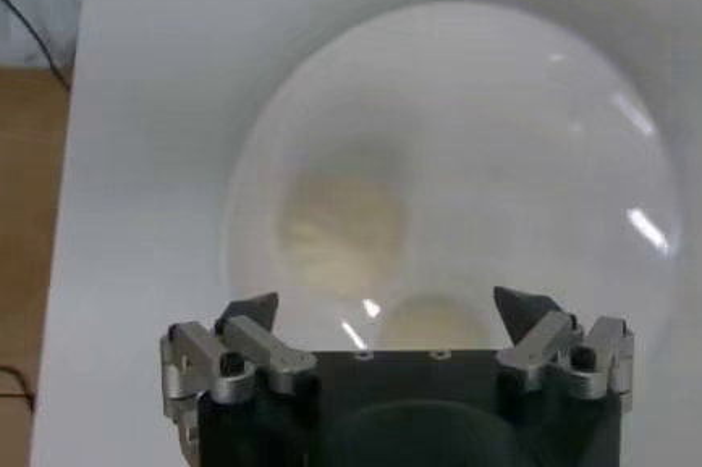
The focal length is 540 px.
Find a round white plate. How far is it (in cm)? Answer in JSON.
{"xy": [460, 109], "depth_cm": 36.4}
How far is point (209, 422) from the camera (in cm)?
13.9
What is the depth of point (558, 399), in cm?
14.9
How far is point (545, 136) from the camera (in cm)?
37.5
